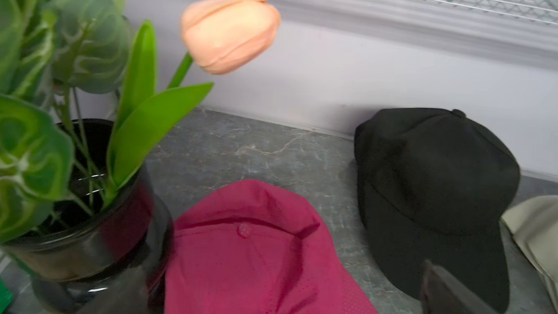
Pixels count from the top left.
fingertip approach distance the hot pink fabric cap at (270, 311) (cm) = 10.3
forward reach from the jaw tips to the black pot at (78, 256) (cm) = 5.4
L/R offset from the fingertips to the black pot (cm) = left 11.9
pre-approach end effector alignment for the hot pink fabric cap at (270, 311) (cm) = left 0.7, then down 18.4
the black cap at (438, 173) side relative to gripper (left/right) = right
